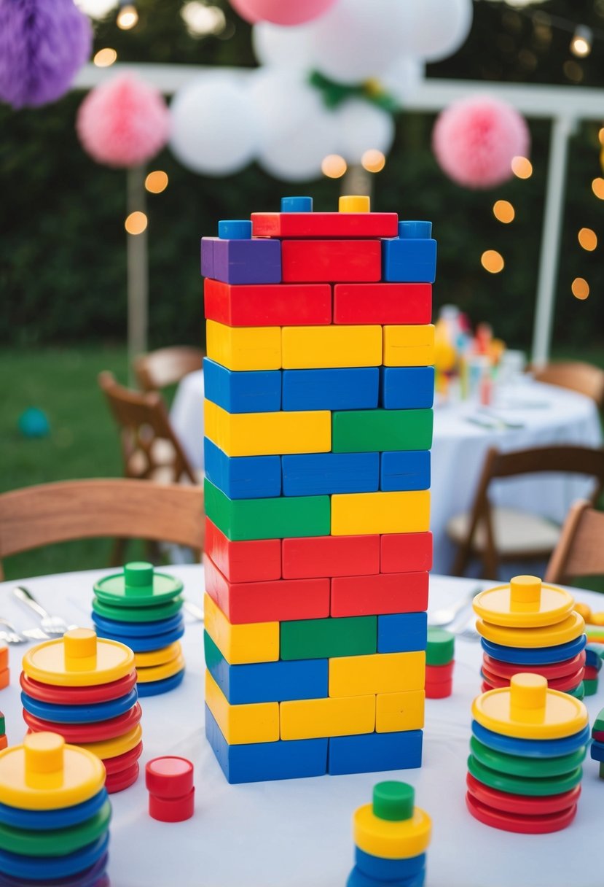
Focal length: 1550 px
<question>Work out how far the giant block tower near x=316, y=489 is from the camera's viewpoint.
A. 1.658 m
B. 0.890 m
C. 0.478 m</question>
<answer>A</answer>
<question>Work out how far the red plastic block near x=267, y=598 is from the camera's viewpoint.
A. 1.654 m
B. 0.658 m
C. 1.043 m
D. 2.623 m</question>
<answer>A</answer>
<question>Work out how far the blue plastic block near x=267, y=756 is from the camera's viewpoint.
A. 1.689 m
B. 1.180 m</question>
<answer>A</answer>
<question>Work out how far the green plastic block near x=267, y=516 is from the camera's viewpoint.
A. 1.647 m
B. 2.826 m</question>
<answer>A</answer>
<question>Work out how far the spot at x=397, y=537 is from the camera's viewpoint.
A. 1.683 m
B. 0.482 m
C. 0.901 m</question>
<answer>A</answer>
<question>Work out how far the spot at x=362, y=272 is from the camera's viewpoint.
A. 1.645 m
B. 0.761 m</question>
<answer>A</answer>
